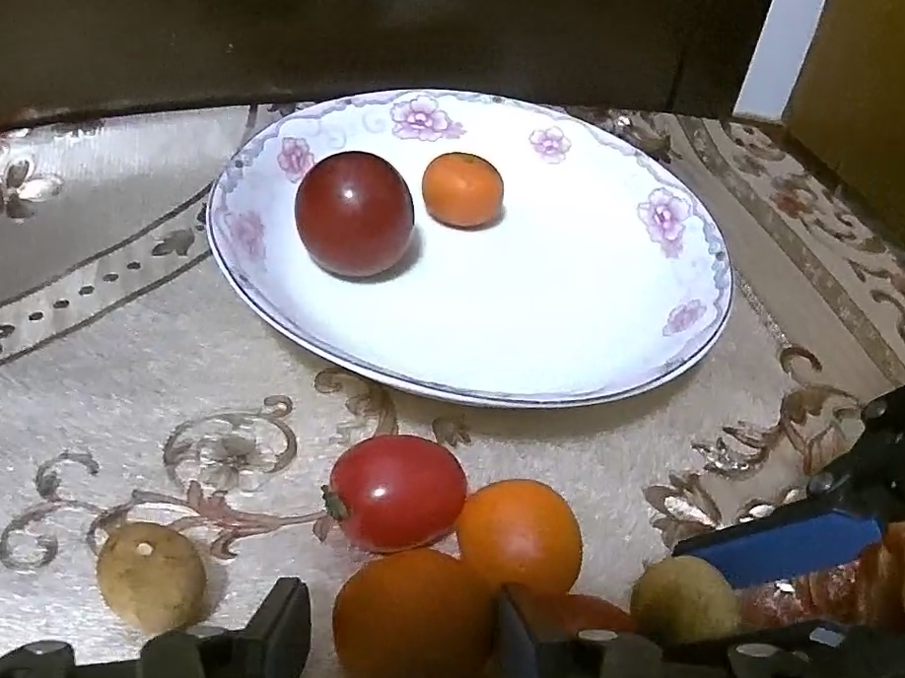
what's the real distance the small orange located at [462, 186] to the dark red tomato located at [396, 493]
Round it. About 5 inches
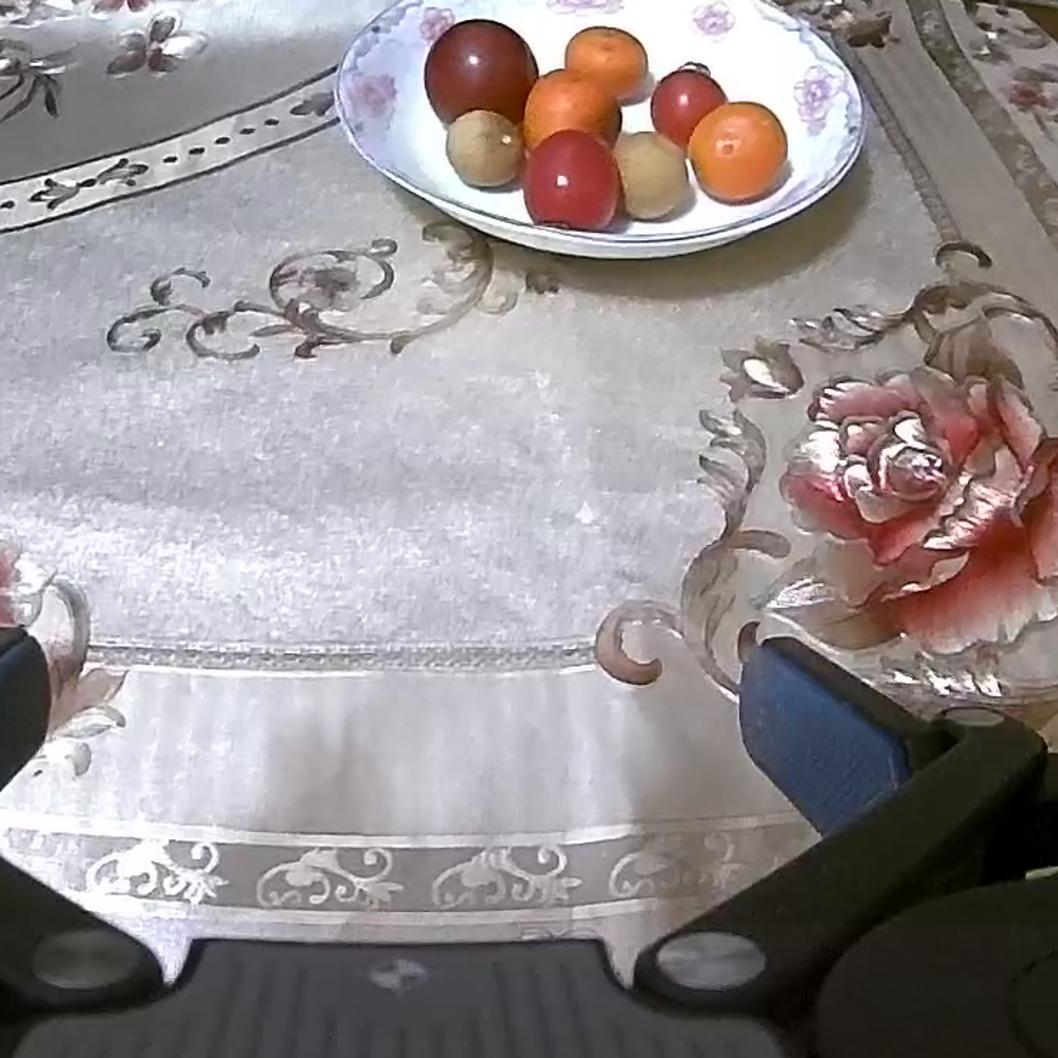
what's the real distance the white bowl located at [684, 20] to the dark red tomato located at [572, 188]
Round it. About 5 inches
